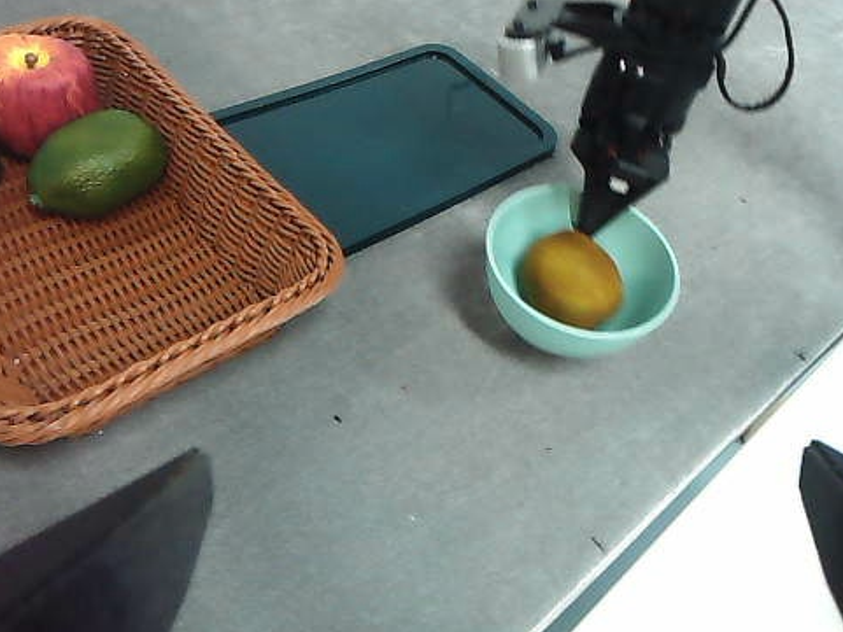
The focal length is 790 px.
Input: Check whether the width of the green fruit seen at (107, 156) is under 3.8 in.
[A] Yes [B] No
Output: A
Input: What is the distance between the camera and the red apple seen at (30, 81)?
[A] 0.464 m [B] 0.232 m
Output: A
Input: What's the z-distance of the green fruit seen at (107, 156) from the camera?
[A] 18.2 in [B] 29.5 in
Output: A
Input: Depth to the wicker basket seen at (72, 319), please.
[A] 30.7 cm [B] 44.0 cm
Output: B
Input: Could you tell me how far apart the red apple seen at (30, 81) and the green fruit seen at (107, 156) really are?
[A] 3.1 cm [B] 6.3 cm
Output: B
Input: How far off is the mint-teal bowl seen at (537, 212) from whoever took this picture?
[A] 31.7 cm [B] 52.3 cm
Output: B
